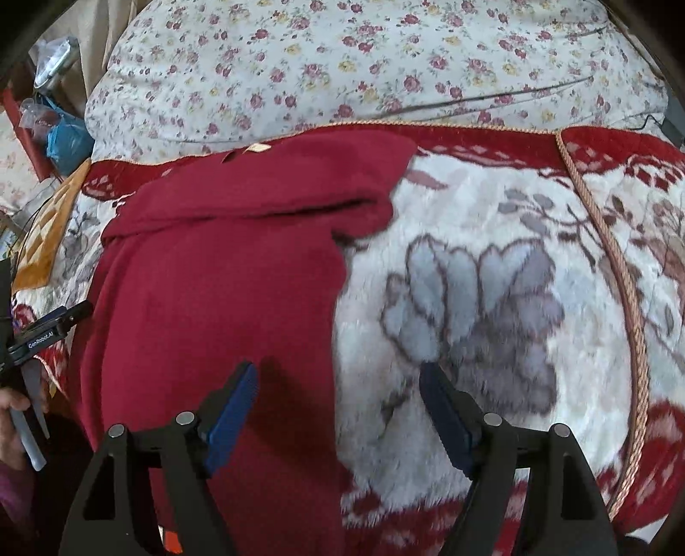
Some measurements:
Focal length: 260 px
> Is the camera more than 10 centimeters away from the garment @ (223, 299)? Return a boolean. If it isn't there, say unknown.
True
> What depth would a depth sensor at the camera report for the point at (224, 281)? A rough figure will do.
~16 centimeters
